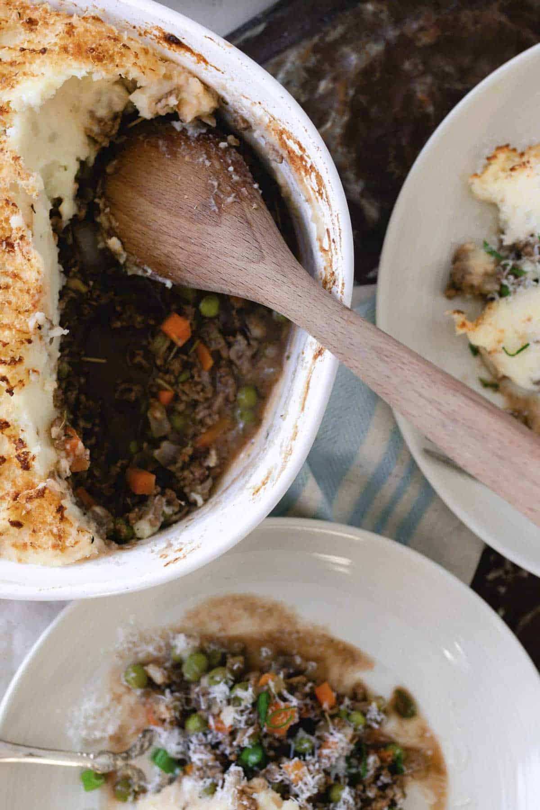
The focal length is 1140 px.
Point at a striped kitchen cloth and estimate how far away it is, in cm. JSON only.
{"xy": [376, 475], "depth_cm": 53.2}
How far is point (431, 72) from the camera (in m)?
0.52
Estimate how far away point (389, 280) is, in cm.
49.8
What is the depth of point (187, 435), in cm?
48.5
